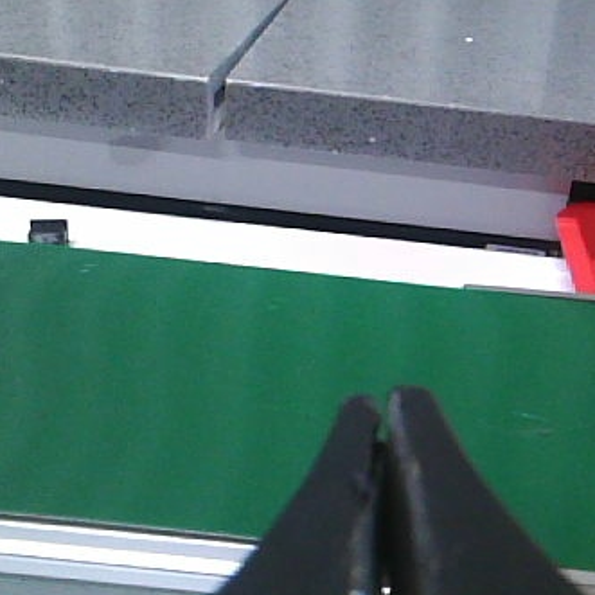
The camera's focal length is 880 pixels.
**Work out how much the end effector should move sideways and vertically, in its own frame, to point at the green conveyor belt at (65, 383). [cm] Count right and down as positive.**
-11.0, 8.5

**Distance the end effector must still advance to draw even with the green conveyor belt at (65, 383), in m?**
0.161

